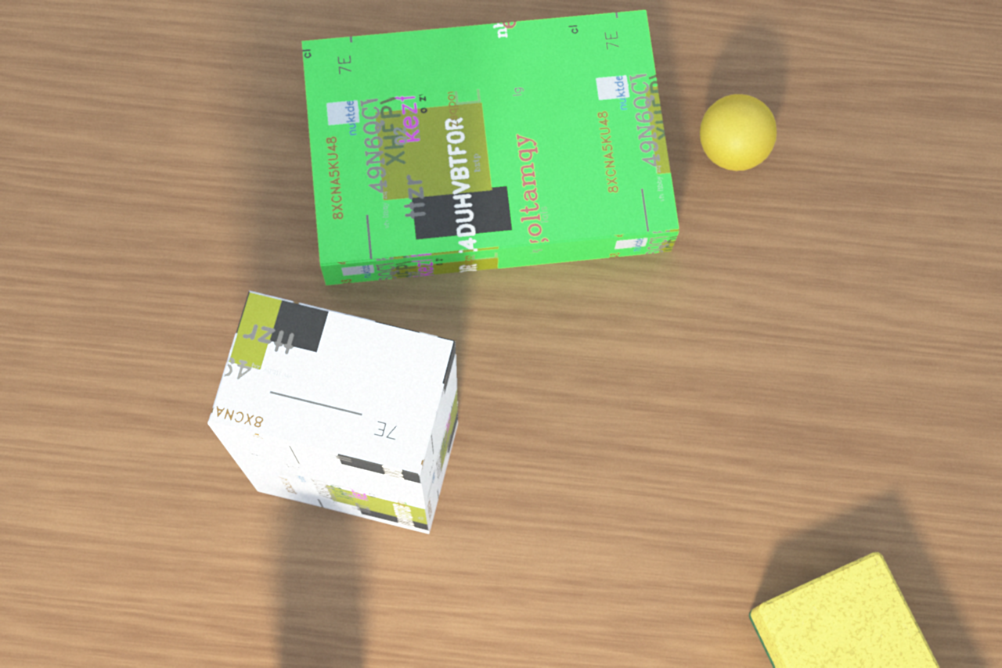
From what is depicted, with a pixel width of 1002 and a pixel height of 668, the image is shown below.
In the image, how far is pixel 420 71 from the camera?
85.8 centimetres

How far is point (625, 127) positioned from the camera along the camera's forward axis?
85.1 cm

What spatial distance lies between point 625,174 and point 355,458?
0.865ft

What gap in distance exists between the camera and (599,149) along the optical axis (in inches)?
33.34

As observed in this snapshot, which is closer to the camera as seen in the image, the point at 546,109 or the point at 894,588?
the point at 894,588

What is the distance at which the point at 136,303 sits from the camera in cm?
85.3

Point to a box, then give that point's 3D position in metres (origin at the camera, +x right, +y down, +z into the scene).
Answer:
[339, 411], at (-0.070, 0.034, 0.669)

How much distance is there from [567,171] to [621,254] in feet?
0.189

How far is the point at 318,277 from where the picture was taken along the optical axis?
0.859m

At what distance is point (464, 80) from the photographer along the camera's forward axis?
0.857m

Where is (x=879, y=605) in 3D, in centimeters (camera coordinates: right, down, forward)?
(19.2, 13.8, 78.0)

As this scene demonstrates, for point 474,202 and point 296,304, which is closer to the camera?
point 296,304

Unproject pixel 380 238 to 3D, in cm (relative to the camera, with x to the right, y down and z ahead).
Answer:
(-6.5, -5.2, 83.0)

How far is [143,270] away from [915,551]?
0.449m

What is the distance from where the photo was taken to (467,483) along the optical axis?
828 mm

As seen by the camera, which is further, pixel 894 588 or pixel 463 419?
pixel 463 419

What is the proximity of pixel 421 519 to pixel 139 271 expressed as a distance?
221 mm

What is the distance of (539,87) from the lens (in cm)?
85.7
